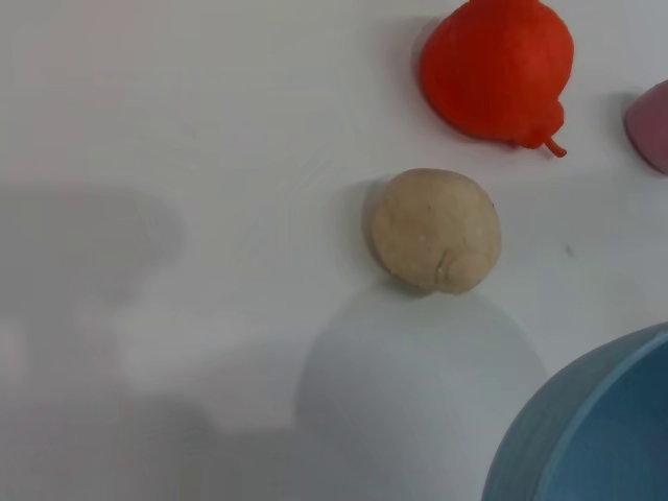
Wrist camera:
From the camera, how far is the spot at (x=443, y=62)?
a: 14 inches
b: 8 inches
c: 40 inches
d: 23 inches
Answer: a
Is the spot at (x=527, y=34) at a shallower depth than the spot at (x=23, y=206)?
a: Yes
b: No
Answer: b
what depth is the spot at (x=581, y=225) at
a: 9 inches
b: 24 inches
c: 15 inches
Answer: c
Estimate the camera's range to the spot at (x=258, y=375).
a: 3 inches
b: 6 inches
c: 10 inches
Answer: c
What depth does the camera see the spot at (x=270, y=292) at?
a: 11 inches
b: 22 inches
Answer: a
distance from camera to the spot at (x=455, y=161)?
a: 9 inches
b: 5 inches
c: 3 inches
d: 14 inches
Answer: d
